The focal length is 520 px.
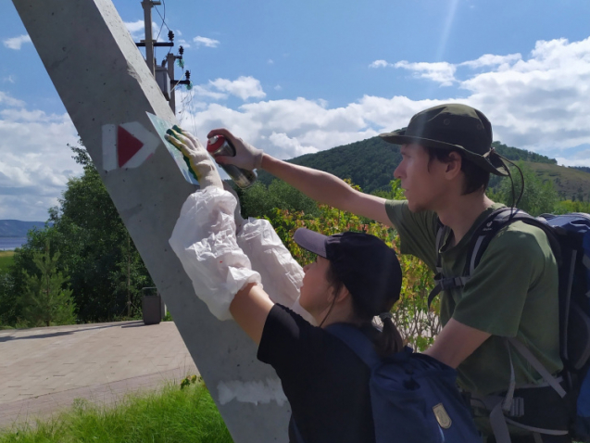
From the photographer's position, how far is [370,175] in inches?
2997

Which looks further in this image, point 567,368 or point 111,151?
point 111,151

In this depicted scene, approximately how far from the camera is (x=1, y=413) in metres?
6.04

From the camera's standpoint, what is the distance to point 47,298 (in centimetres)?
1573

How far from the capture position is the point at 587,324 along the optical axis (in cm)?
147

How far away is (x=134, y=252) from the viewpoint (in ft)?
66.4

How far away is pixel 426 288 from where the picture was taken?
4.86 metres

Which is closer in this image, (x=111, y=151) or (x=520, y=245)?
(x=520, y=245)

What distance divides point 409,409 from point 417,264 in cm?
375

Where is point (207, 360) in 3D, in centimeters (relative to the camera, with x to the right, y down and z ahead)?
(-40, 63, 238)

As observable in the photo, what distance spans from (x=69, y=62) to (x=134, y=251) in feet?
62.3

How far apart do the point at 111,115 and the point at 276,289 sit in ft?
3.57

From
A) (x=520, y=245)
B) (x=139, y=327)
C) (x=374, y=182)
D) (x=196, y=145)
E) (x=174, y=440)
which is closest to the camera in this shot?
(x=520, y=245)

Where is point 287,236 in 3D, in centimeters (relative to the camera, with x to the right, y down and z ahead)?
(-9, 18, 619)

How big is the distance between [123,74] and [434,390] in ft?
6.12

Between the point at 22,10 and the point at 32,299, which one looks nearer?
the point at 22,10

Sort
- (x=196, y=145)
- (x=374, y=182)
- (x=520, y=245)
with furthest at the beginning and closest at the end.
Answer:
(x=374, y=182), (x=196, y=145), (x=520, y=245)

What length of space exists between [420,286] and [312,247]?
3598 millimetres

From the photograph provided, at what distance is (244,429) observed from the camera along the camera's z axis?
2433 mm

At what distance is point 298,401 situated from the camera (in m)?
1.28

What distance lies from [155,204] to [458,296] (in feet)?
4.56

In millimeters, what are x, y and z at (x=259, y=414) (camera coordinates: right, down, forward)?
(-162, 895, 2406)

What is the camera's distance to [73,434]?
13.1 feet
